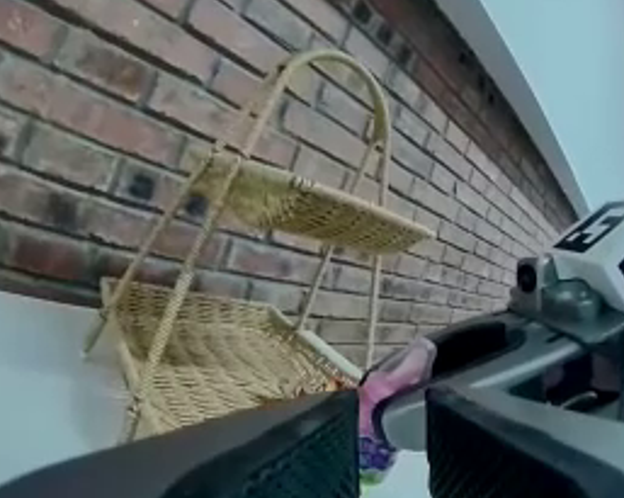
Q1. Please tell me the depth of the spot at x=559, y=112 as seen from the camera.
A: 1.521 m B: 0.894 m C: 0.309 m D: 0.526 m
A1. B

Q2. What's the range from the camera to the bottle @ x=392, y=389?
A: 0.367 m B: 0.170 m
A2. B

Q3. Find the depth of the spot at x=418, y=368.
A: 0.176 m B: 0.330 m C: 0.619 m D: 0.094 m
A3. A

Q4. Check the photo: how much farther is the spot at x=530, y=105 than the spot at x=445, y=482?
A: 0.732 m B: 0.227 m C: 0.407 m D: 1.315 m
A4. A

